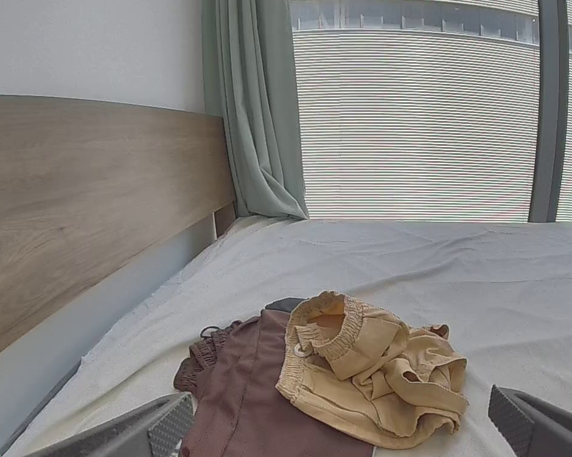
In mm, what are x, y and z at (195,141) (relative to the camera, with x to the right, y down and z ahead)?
(-339, -320, 1140)

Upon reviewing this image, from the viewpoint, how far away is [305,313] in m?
0.532

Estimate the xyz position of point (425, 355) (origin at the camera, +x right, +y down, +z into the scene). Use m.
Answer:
(0.213, 0.200, 0.437)

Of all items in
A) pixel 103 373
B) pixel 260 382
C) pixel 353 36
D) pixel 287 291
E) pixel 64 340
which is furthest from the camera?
pixel 353 36

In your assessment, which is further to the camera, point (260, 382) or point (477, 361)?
point (477, 361)

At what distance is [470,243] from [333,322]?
808 millimetres

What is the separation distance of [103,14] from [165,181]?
0.495m

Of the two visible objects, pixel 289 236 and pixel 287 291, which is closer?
pixel 287 291

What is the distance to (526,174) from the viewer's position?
4.465 feet

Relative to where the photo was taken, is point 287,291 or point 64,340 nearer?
point 64,340

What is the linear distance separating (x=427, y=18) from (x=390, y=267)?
123.6cm

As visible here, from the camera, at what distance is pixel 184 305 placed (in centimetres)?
71.6

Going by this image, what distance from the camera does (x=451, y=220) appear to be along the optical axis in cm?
141.4

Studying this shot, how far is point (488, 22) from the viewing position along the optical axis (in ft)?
3.915

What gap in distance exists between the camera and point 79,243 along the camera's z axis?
594 mm

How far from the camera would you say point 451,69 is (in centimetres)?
128.8

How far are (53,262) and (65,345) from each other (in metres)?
0.183

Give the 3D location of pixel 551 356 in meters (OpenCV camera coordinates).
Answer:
(0.482, 0.238, 0.426)

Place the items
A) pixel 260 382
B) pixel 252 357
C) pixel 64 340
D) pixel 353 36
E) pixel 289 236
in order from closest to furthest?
1. pixel 260 382
2. pixel 252 357
3. pixel 64 340
4. pixel 289 236
5. pixel 353 36

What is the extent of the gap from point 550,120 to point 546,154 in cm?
17.8

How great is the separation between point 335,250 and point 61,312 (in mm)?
797

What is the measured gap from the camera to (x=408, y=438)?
0.341 m

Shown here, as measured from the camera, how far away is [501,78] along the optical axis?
1257mm
